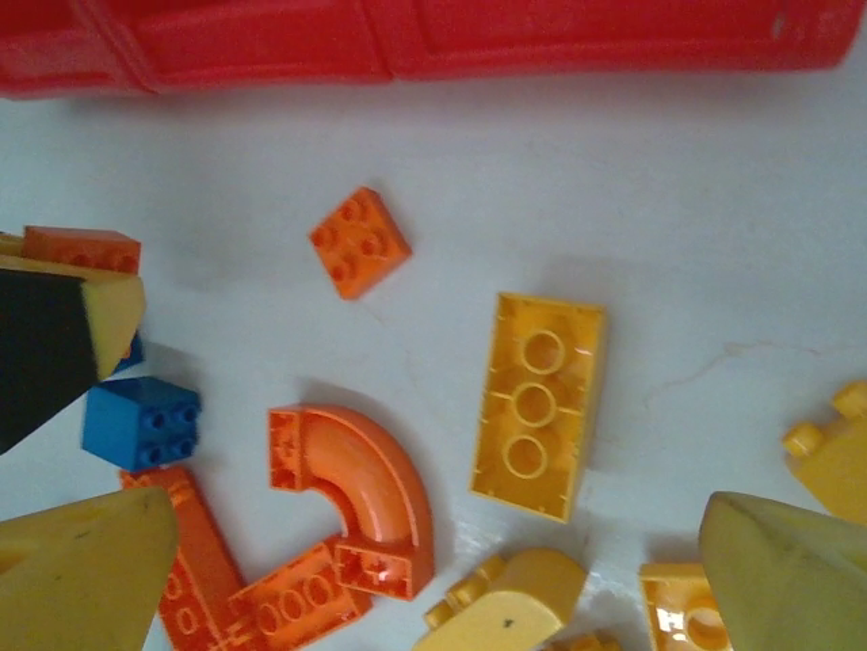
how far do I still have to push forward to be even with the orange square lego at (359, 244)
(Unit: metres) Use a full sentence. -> The orange square lego at (359, 244) lies ahead of the gripper tips, along the gripper axis, by 0.121 m.
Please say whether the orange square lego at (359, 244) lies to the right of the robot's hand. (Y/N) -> N
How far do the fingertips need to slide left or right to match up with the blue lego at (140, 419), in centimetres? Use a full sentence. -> For the fingers to line up with the blue lego at (140, 419), the hand should shift 12.8 cm left.
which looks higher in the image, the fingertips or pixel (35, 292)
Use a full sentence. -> Pixel (35, 292) is higher in the image.
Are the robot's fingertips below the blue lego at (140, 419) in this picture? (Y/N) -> Y.
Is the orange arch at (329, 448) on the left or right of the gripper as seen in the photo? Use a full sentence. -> To center on the orange arch at (329, 448), the arm must translate left.
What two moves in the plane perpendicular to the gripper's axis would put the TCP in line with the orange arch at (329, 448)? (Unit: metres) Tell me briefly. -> You'd move 0.041 m left and 0.061 m down.
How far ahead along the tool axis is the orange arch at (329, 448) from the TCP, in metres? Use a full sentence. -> Along the tool axis, the orange arch at (329, 448) sits beyond the tool tip by 0.091 m.
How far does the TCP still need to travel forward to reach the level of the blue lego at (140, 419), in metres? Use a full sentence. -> The blue lego at (140, 419) lies ahead of the gripper tips, along the gripper axis, by 0.115 m.
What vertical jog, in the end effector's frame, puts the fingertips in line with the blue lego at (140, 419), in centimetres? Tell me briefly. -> You'd move 6.6 cm down.
